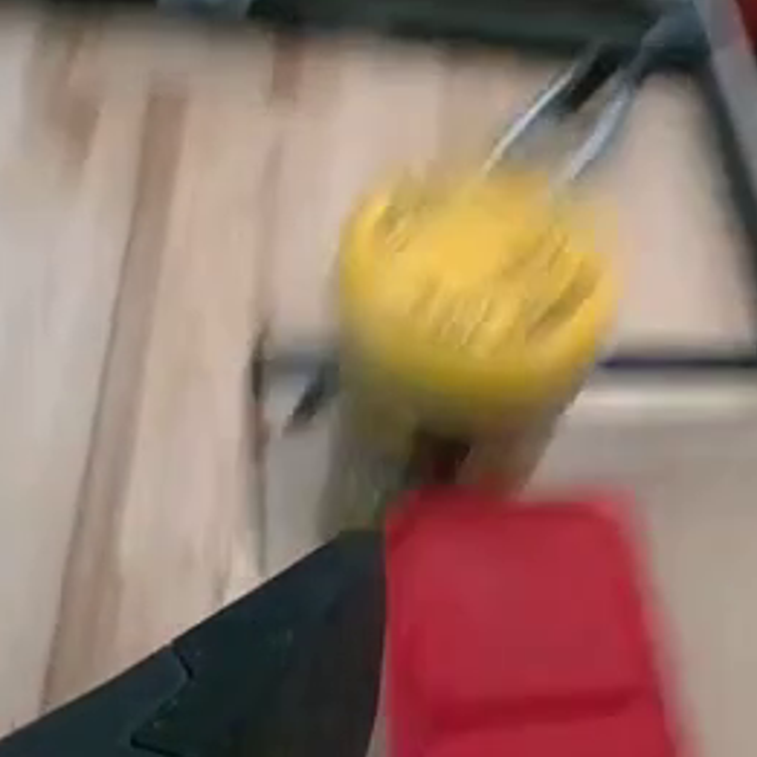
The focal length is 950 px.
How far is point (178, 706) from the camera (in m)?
0.065
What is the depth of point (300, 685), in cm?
7.5
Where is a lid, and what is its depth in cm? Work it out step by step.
Location: (477, 276)
Endpoints: (339, 310), (613, 279)
Apparent size = √((613 - 339)² + (310 - 279)²) = 276 px
Actual size ≈ 4.7 cm
Depth = focal length · actual size / apparent size = 950 · 4.7 / 276 = 16.2 cm
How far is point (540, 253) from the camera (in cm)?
16.3
